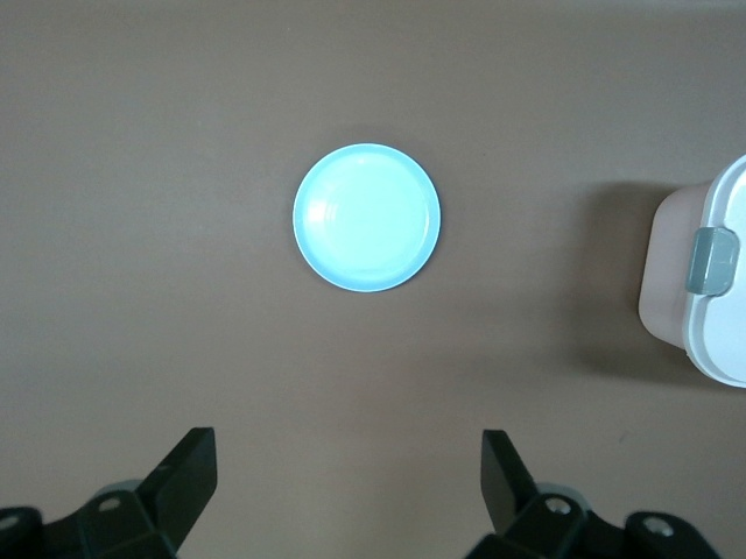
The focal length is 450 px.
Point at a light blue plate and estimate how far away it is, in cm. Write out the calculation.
Location: (366, 212)
Opposite edges: (367, 143), (367, 291)
Span in pixels = 291 - 143 = 148 px
True span ≈ 18.6 cm
Distance from the camera = focal length · true span / span in pixels = 450 · 18.6 / 148 = 56.6 cm
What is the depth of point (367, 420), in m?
0.611
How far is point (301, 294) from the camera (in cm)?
59.8
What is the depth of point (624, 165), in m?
0.577
